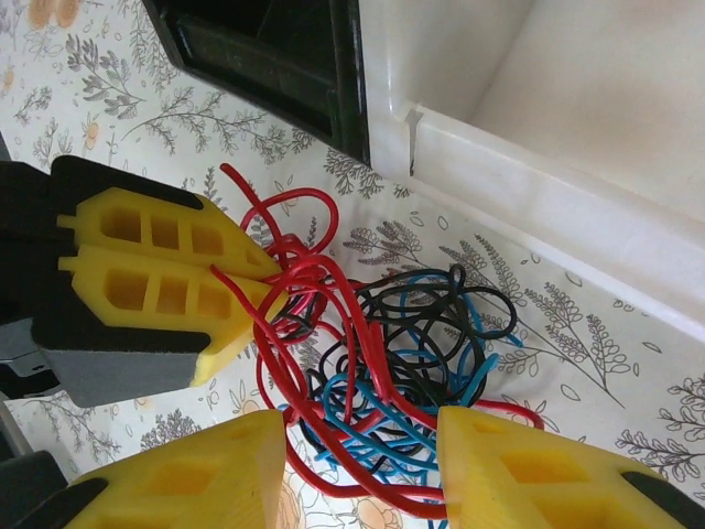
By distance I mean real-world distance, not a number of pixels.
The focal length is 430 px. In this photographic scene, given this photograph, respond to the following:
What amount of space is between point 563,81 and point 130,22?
260 millimetres

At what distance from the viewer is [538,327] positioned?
0.141m

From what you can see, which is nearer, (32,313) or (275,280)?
(32,313)

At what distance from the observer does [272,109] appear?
0.528ft

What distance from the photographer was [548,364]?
0.457 feet

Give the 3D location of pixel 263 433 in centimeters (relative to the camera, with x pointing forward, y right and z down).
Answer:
(7.8, -1.7, 3.1)

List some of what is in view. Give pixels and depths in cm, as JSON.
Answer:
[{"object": "black bin", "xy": [277, 78], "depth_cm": 15.2}, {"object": "counter", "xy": [618, 331], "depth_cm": 13.0}]

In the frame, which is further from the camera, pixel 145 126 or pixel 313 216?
pixel 145 126

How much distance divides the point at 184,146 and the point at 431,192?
0.534 feet

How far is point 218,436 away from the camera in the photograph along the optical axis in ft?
0.253

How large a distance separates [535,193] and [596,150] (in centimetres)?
4.9

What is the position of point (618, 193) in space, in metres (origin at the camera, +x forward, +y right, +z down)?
(0.095, 0.059, -0.016)

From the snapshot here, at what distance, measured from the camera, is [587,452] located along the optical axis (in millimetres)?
69

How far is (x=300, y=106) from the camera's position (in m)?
0.151

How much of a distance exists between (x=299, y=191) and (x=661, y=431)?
0.149 m

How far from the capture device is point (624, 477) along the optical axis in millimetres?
62

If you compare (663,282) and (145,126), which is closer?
(663,282)

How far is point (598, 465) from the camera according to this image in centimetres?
6.5
